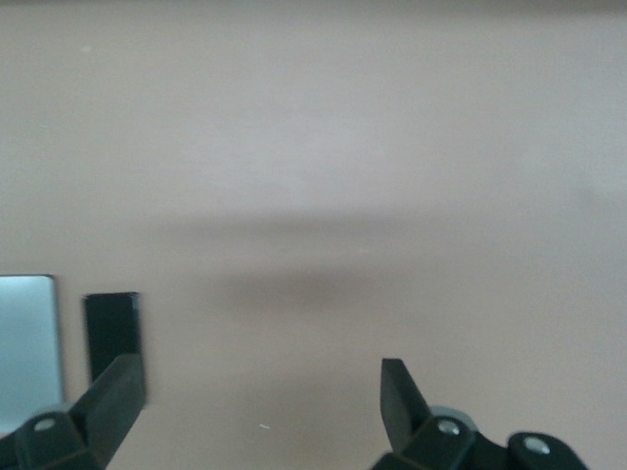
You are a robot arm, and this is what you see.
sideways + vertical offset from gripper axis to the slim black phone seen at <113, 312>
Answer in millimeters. 222 mm left and 106 mm down.
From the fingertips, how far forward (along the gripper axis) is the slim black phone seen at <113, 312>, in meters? Approx. 0.363 m.
